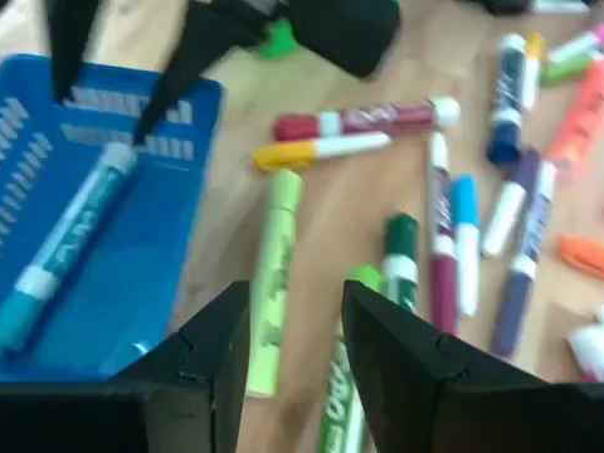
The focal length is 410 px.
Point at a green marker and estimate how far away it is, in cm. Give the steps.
Pixel: (268, 285)
Opposite edges: (251, 281), (287, 285)
Span in pixels = √((287 − 251)² + (285 − 281)²) = 36 px
Real span ≈ 1.8 cm
Distance from the camera = focal length × real span / span in pixels = 410 × 1.8 / 36 = 20.5 cm
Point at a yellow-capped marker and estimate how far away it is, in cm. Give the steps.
Pixel: (286, 155)
Opposite edges: (254, 158), (391, 143)
Span in pixels = √((391 − 254)² + (158 − 143)²) = 138 px
Real span ≈ 8.9 cm
Distance from the camera = focal length × real span / span in pixels = 410 × 8.9 / 138 = 26.4 cm
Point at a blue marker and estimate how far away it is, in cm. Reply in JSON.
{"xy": [506, 115], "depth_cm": 26.2}
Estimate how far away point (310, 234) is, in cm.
22.8
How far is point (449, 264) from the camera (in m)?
0.213
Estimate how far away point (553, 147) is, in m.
0.261
